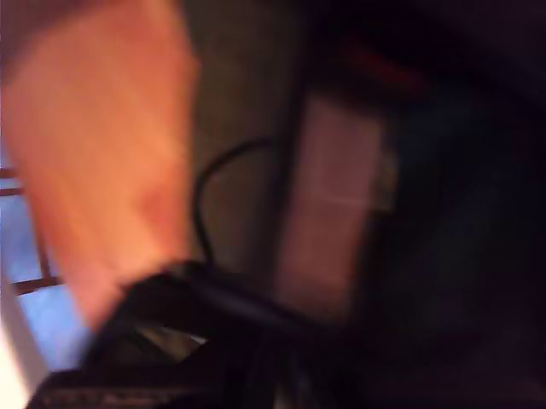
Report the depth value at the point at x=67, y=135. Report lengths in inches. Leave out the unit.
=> 9.9
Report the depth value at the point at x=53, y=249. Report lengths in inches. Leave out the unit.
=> 10.3
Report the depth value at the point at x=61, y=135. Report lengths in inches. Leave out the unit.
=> 10.1
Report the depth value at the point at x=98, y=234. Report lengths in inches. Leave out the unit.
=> 9.4
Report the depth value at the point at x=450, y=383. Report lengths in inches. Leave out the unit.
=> 2.2
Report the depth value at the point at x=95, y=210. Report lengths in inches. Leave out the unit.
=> 9.4
